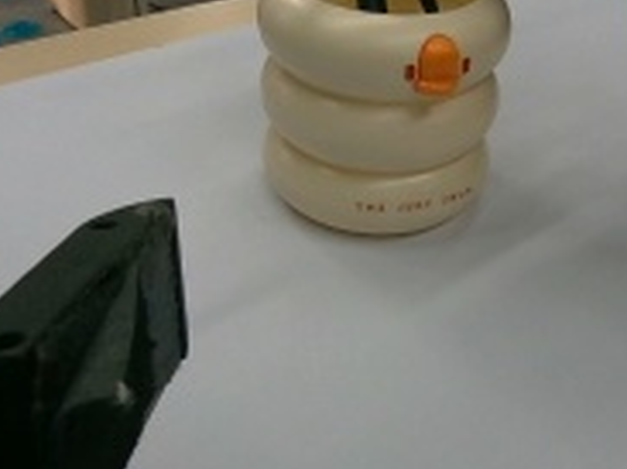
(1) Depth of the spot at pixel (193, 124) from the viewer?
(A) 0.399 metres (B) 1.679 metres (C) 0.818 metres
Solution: (A)
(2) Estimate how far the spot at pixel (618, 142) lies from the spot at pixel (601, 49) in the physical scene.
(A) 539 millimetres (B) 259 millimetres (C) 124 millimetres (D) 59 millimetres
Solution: (C)
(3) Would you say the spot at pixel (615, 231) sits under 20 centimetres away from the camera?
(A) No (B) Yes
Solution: (A)
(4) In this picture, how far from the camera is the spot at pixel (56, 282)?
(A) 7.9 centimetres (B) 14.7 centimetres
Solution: (A)
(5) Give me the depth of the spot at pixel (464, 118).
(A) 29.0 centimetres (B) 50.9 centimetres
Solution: (A)
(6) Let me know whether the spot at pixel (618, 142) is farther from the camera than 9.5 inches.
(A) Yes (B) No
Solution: (A)
